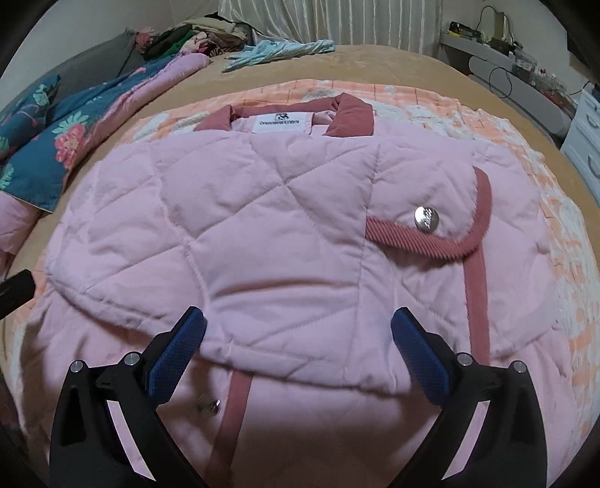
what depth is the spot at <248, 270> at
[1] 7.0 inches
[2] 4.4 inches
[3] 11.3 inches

2

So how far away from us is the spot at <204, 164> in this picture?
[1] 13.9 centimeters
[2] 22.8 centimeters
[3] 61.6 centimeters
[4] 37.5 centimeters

1

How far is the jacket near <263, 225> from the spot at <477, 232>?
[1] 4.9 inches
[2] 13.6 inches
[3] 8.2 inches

1

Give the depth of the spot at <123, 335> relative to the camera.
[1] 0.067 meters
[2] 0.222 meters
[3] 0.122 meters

3

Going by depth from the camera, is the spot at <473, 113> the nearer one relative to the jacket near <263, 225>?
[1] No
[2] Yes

1

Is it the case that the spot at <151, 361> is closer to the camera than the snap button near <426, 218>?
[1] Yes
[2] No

1

